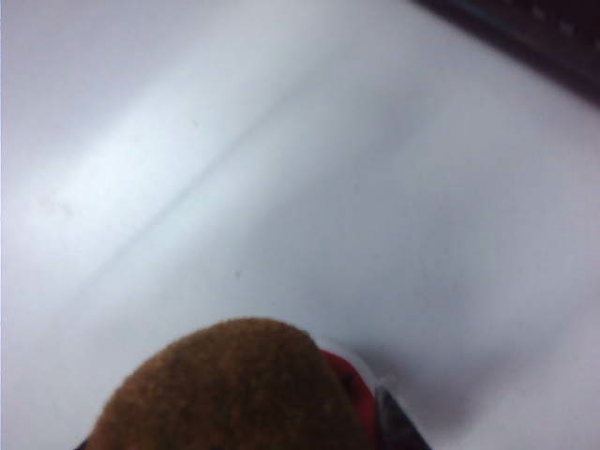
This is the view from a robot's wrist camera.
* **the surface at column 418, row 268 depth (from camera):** 170 millimetres.
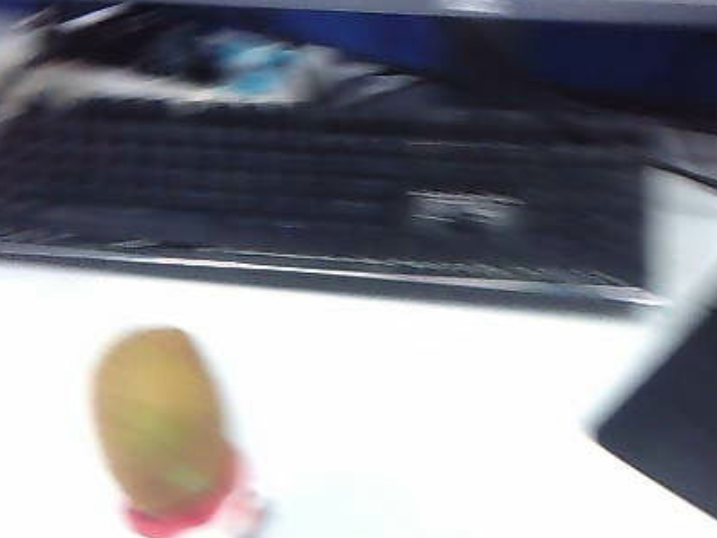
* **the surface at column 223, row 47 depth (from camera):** 641 millimetres.
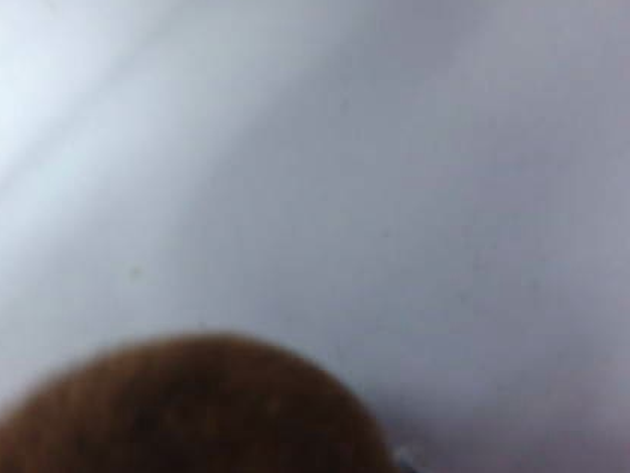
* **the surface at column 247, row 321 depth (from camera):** 160 millimetres.
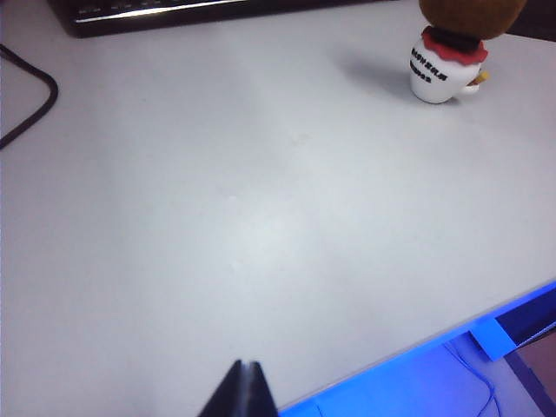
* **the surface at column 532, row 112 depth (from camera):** 343 millimetres.
